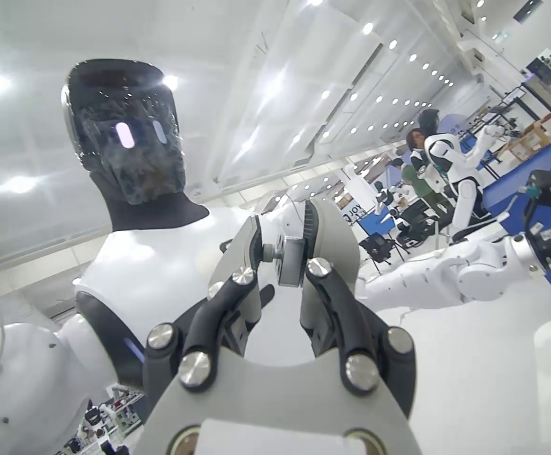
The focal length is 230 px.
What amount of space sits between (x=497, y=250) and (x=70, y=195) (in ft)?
17.126

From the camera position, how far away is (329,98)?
574.0 cm

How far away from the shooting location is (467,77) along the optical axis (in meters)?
6.536

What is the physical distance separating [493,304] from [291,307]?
2.138 meters

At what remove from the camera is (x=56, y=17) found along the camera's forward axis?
6.671 ft

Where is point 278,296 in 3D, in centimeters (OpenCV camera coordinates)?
(0.8, 9.9, 33.3)

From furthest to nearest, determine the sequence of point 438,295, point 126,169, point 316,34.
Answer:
1. point 316,34
2. point 438,295
3. point 126,169

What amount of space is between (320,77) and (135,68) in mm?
5848

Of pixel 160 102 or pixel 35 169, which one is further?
pixel 35 169

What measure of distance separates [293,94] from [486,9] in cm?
568.3

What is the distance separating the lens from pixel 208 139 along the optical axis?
15.124ft

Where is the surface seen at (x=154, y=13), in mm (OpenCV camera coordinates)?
(-1528, -2712, 2537)

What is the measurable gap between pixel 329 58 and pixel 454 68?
534.3 cm

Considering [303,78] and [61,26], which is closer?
[61,26]

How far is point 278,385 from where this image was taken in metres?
0.059

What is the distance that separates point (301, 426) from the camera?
5.1cm

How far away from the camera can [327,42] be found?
14.289 ft

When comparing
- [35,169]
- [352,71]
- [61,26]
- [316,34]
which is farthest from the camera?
[352,71]

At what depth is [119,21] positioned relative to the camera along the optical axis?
2.402 m

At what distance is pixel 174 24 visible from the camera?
2762 millimetres

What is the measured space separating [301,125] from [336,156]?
2.645 meters

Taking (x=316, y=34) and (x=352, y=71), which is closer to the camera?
(x=316, y=34)

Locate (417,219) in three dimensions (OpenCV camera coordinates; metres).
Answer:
(2.678, -0.153, 4.189)
